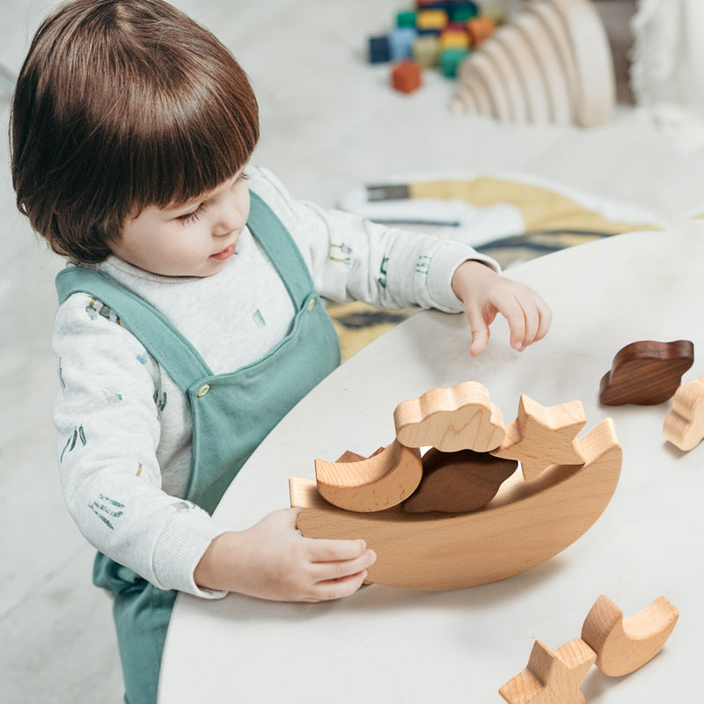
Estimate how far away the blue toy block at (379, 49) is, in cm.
210.1
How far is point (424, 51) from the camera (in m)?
2.086
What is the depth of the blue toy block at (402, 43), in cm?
211.1
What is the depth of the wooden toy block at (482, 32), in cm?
208.2
